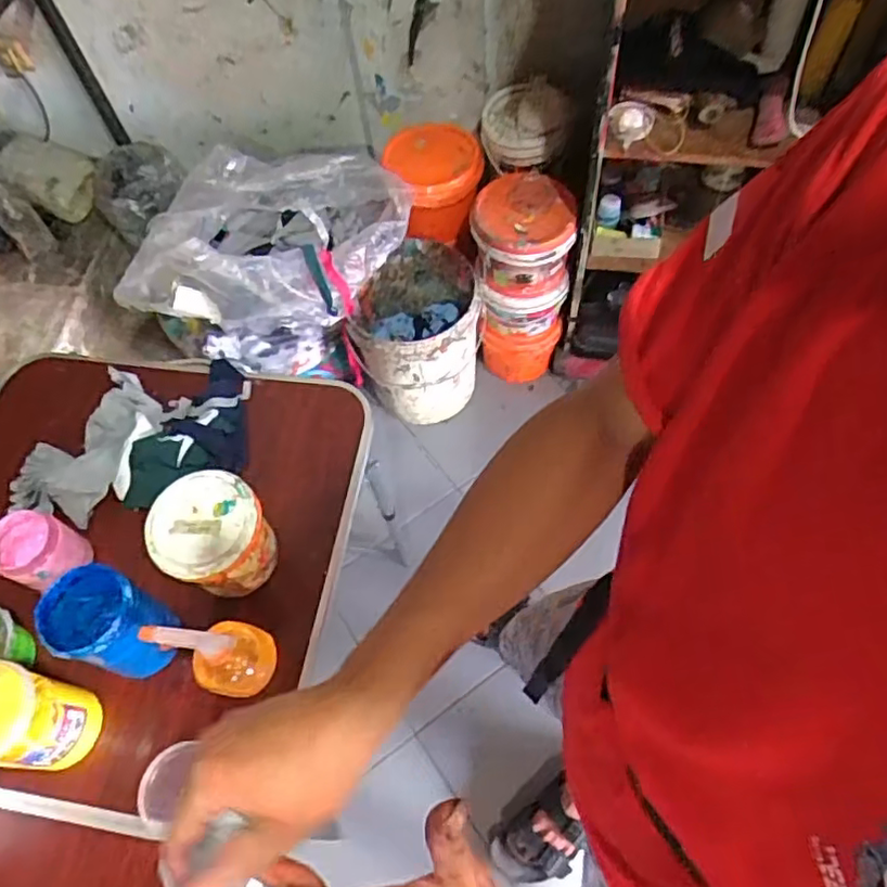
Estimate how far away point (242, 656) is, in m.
0.739
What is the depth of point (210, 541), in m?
0.752
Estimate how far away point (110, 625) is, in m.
0.708
